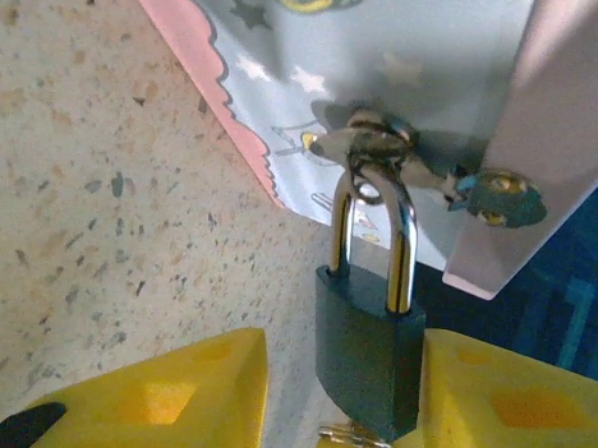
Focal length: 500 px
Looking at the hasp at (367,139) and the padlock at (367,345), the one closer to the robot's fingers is the padlock.
